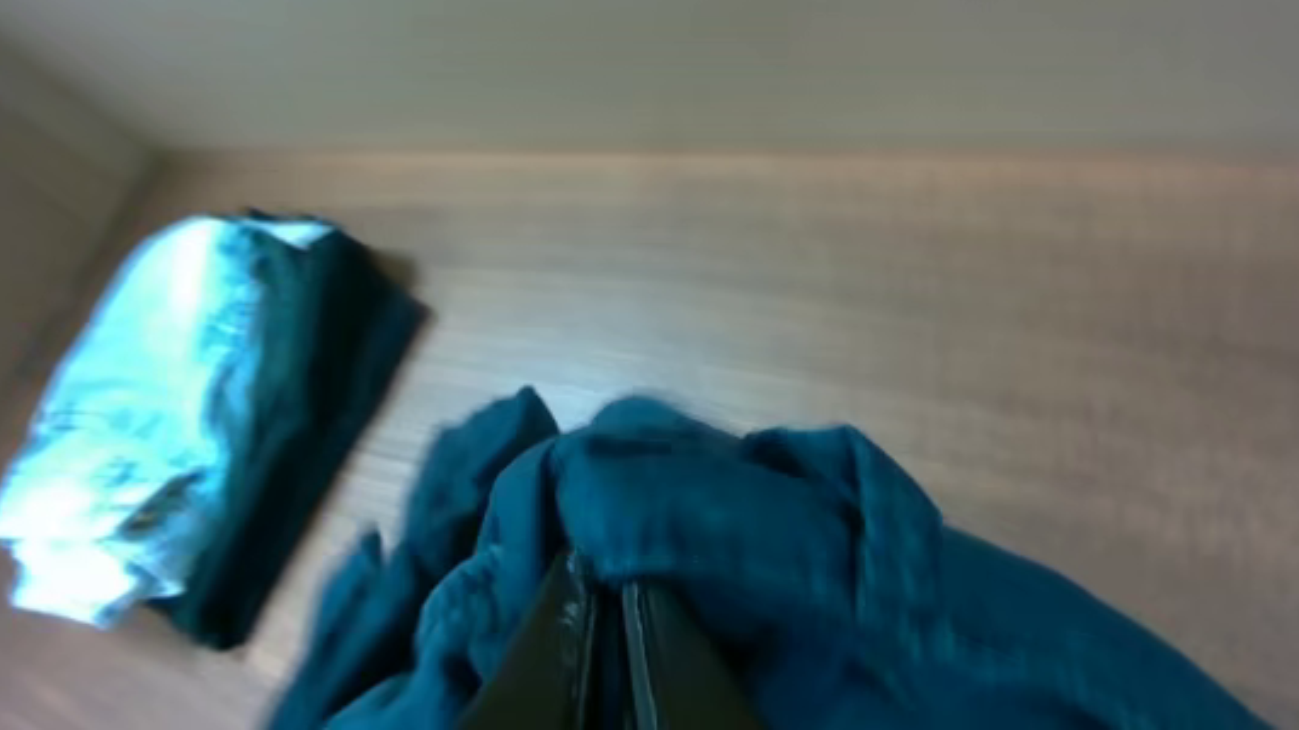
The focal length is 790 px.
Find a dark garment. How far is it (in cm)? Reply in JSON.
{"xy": [345, 321], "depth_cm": 51.6}
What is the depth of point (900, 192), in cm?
41.7
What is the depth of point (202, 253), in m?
0.549
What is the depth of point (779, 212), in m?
0.447
